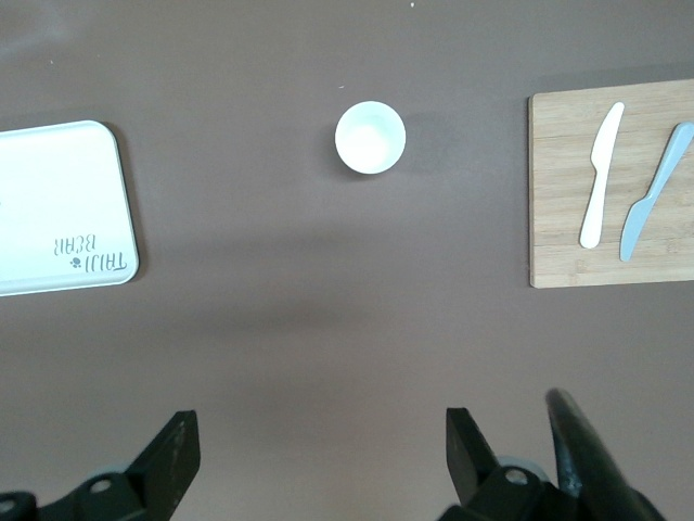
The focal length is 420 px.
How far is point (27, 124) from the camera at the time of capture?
560 millimetres

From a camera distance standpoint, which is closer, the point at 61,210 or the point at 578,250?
the point at 578,250

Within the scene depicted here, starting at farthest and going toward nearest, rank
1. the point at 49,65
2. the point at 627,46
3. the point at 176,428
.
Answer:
the point at 49,65
the point at 627,46
the point at 176,428

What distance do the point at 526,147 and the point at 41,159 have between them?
2.092 ft

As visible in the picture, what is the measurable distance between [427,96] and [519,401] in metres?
0.422

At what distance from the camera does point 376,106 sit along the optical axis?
45.0cm

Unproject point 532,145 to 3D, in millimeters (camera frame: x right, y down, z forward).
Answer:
(222, -141, 505)

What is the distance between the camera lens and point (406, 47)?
20.04 inches

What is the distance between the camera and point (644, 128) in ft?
1.613

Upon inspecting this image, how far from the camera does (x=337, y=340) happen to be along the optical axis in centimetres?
57.7

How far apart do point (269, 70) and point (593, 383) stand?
59.2 cm

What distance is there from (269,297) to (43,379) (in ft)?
1.229

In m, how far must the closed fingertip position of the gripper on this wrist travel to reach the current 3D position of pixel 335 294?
0.404

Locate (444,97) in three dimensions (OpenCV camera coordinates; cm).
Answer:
(11.6, -20.3, 51.5)

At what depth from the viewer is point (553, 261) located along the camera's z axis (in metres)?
0.528

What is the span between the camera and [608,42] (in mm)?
491

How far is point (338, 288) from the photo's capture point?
56.5cm

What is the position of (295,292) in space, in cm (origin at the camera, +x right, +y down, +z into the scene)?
(-7.4, 4.1, 57.0)

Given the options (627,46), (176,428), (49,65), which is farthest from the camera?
(49,65)

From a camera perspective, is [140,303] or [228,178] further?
[140,303]

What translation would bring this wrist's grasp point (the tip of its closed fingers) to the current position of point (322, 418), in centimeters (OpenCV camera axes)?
(-2.8, 16.4, 43.5)

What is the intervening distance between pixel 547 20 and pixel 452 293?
0.348m

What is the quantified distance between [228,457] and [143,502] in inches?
22.63

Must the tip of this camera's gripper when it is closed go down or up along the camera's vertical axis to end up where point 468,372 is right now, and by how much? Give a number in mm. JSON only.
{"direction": "down", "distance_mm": 91}

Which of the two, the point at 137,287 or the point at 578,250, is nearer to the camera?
the point at 578,250

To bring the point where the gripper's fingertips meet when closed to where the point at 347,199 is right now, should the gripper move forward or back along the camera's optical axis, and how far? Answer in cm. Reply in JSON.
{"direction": "forward", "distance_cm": 38.1}

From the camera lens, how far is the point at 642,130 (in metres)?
0.492
